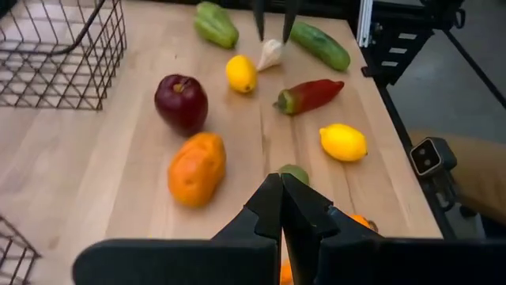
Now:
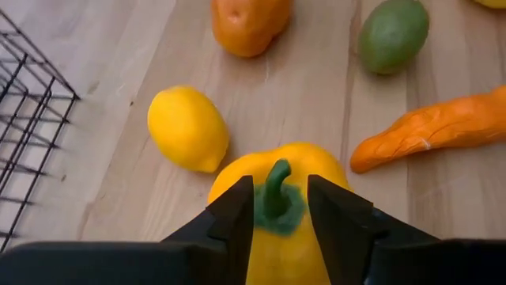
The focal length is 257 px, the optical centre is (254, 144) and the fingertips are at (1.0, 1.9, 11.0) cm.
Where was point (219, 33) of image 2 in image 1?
[174, 190]
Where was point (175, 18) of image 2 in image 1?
[130, 170]
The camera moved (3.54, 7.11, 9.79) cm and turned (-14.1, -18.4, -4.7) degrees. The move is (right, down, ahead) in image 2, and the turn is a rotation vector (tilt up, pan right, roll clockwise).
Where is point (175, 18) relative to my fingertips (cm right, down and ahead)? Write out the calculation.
Match in image 1: (130, 170)
Lens distortion: small
With the camera's turn undone = (130, 170) rotated by (14.1, 18.4, 4.7) degrees = (221, 100)
Parallax in y = 100 - 18 = 82 px
Pixels from centre = 100 - 144 = -44 px
Depth = (focal length * move down - pixels from centre * move ahead) / parallax = (257 * 7.11 - (-44) * 9.79) / 82 = (1827.27 - (-430.76)) / 82 = 2258.03 / 82 = 27.5 cm
Right of the camera: about -8.6 cm
Down from the camera: about -13.7 cm
Offset = (right, down, depth) - fingertips = (-8.6, -13.7, 27.5) - (1.0, 1.9, 11.0) = (-9.6, -15.6, 16.5) cm
Between the fingers? no
